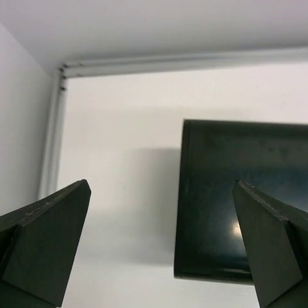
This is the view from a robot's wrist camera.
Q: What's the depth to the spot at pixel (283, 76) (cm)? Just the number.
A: 49.8
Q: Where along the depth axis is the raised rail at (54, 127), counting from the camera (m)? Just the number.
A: 0.549
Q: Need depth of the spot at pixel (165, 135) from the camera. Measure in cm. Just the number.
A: 50.2
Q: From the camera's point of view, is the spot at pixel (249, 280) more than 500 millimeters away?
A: nope
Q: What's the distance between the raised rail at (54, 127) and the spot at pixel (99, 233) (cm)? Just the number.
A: 24.3
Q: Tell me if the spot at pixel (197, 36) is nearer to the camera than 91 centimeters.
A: yep
